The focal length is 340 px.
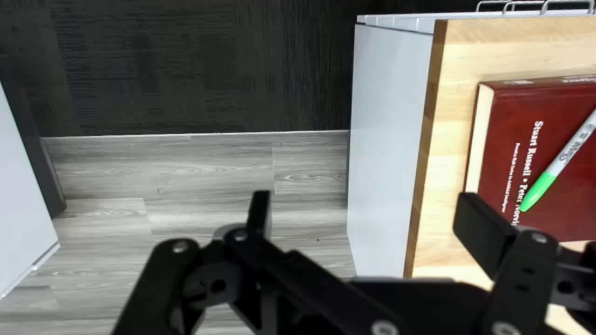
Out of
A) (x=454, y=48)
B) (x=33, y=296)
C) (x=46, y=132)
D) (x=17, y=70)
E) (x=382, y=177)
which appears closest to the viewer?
(x=454, y=48)

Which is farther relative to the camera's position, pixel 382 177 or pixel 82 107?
pixel 82 107

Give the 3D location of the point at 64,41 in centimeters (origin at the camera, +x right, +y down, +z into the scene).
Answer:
(-83.1, -44.6, 120.5)

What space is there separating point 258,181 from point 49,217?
0.940 meters

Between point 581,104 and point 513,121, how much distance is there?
0.067 meters

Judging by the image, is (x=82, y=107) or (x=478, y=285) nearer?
(x=478, y=285)

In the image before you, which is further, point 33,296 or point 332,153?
point 33,296

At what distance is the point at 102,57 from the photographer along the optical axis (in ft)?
4.028

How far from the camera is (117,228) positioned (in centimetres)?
160.2

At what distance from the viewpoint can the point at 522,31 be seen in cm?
35.8

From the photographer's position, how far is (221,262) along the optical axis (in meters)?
0.111

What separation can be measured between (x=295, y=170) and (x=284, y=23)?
571 millimetres

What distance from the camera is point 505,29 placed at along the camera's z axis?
357 mm

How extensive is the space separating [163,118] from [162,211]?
1.493 feet

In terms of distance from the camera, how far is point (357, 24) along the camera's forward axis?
3.669 feet

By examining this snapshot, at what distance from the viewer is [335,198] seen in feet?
4.892

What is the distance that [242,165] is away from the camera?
56.43 inches

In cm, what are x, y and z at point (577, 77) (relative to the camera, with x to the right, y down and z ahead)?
(29.2, -9.5, 36.2)

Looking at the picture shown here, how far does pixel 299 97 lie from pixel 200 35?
1.344 feet

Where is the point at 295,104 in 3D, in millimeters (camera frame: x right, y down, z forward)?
(-19, -241, 1304)

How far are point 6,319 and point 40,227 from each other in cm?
94.0

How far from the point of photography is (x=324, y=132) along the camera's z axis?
4.464ft

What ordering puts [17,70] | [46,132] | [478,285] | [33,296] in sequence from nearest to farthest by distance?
[478,285], [17,70], [46,132], [33,296]
